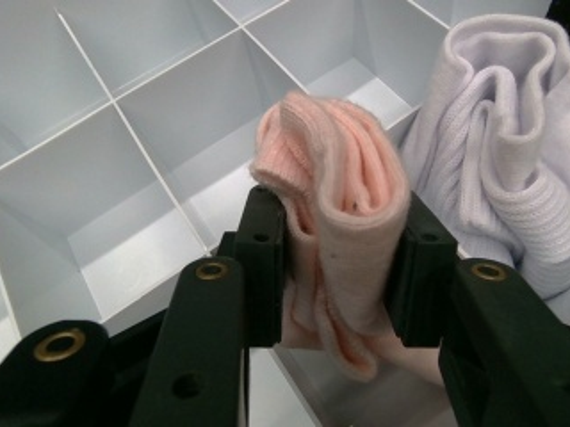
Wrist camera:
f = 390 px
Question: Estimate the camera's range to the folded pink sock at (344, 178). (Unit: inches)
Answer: ~3.4 in

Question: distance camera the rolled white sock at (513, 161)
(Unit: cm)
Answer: ~9.8 cm

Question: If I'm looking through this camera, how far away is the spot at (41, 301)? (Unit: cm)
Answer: ~14.3 cm

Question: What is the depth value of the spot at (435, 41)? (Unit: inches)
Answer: ~6.1 in

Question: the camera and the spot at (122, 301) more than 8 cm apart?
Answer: yes

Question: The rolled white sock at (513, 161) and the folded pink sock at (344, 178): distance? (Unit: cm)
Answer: ~4.9 cm

